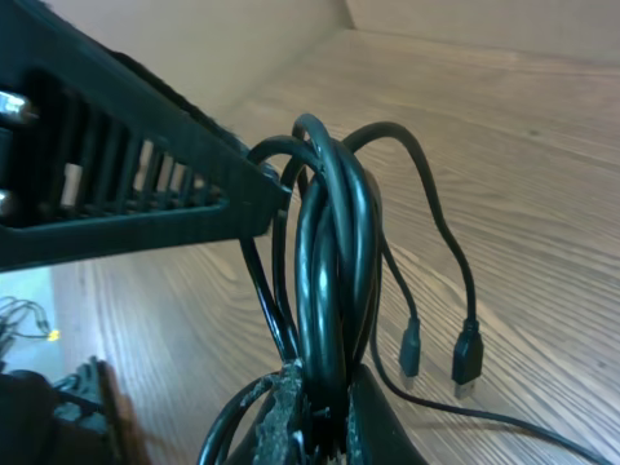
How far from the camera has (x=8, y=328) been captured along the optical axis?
92.42 inches

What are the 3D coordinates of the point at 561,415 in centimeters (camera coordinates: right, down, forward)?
(18.9, 13.8, 30.0)

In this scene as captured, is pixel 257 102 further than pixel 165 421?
Yes

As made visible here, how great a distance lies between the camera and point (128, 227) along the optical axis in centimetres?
10.6

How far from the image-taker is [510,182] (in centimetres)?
46.1

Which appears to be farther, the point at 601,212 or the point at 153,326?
the point at 153,326

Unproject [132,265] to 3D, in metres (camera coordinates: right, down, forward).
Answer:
(-0.287, 0.053, 0.702)

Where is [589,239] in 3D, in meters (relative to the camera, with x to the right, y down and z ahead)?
(0.265, 0.007, 0.376)

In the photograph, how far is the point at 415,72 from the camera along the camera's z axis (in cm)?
70.4

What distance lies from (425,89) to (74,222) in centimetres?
64.7

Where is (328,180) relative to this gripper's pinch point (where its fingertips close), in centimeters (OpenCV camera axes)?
(-0.2, -4.6, 0.1)

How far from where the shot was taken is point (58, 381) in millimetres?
550

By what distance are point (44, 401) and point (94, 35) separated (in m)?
0.64

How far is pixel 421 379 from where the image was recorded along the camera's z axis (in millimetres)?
367

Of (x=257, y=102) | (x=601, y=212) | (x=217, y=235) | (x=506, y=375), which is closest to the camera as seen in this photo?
(x=217, y=235)

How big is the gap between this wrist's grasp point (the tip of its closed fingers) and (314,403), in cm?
2.3

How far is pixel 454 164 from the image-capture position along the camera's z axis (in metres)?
0.52

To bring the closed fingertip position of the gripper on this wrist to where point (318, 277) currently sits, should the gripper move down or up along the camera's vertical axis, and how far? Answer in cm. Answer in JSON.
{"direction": "up", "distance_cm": 2.5}

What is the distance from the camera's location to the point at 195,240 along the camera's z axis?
0.11 meters

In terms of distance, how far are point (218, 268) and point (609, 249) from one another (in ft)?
1.52

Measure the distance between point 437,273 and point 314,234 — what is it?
364 mm

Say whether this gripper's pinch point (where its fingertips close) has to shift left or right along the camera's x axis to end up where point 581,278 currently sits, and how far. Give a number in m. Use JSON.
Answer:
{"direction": "right", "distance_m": 0.237}

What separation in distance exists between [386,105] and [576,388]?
1.643 ft

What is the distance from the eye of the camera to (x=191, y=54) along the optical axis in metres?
0.86

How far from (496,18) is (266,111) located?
1.470ft

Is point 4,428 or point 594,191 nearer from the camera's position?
point 4,428

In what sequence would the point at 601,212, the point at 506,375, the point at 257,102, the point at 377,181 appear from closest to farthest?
the point at 506,375, the point at 601,212, the point at 377,181, the point at 257,102
